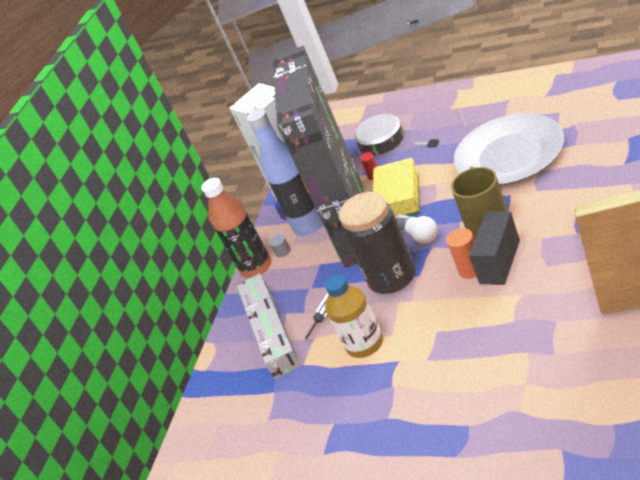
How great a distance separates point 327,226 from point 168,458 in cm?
41.1

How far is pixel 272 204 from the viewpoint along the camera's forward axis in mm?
1733

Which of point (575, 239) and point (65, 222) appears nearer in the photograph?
point (575, 239)

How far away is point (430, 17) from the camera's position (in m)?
3.455

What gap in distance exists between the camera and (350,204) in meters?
1.404

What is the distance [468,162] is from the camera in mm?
1602

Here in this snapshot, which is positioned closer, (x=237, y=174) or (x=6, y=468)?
(x=6, y=468)

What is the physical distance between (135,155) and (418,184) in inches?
23.86

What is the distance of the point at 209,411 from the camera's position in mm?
1404

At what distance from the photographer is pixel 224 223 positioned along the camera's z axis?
4.999 ft

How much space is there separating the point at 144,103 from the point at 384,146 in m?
0.539

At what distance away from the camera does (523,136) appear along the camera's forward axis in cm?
161.2

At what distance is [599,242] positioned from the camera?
45.81 inches

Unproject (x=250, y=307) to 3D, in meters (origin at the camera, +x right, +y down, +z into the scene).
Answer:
(-0.106, 0.103, 1.486)

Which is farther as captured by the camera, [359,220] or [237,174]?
[237,174]

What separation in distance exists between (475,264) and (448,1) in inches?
91.12

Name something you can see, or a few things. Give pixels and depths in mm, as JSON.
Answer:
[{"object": "jar", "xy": [377, 242], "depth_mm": 1381}, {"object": "plate", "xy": [511, 146], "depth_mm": 1603}]

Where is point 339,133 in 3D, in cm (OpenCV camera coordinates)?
(3.2, -17.4, 159.3)
